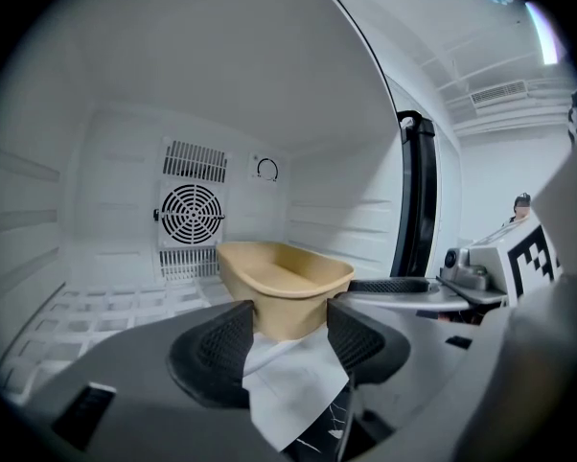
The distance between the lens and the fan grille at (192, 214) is 17.3 centimeters.
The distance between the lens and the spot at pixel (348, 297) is 9.5 centimeters.
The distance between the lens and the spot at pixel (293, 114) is 15.4 centimeters.
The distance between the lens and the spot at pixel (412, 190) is 16.0 centimeters.
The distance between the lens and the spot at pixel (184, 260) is 18.1 centimeters.
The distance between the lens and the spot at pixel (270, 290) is 8.0 centimeters.
